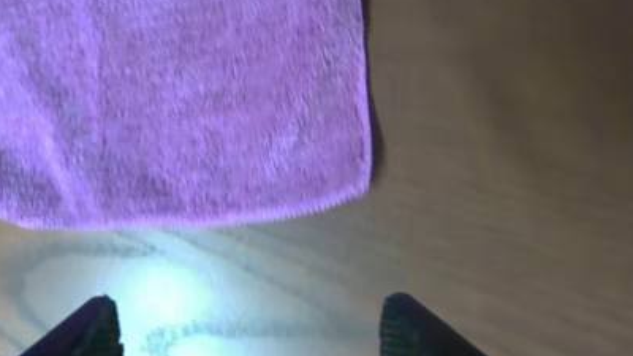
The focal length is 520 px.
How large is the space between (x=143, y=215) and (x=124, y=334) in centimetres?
6.5

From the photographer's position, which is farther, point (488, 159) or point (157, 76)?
point (157, 76)

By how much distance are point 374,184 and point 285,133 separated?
4.7cm

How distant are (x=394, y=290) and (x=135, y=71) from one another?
0.557ft

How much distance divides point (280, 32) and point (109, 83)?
0.098 m

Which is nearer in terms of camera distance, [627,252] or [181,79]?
[627,252]

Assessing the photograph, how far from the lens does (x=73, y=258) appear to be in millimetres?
268

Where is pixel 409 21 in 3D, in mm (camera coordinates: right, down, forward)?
(42, -72, 241)

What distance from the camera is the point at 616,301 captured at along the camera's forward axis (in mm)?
233

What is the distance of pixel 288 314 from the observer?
0.252m

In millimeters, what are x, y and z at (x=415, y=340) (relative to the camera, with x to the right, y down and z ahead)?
(14, 24, 81)

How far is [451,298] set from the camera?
0.242 meters

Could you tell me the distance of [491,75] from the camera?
237mm

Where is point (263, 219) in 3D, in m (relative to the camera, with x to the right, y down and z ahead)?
(-0.026, 0.020, 0.248)

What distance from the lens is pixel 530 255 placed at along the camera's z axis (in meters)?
0.237

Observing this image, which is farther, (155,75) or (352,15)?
(155,75)

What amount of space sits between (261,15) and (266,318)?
149 mm

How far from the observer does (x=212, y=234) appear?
0.256 m

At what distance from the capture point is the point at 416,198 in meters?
0.242

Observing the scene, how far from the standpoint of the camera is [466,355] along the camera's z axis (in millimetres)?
75

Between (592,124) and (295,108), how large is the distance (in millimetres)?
126
